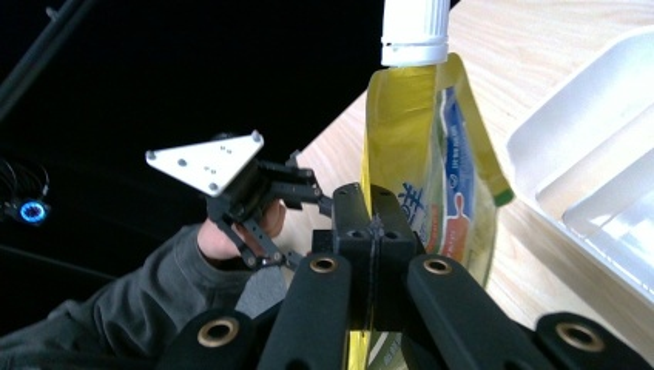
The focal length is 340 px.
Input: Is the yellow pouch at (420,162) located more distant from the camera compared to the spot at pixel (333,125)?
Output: no
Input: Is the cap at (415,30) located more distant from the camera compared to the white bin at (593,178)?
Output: no
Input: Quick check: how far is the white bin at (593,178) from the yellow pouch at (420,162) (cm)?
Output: Best guess: 20.5 cm.
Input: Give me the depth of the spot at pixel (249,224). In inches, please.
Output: Estimated at 12.1 in.
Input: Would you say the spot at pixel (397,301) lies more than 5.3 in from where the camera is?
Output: no
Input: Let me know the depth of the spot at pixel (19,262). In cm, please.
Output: I'd estimate 94.9 cm.
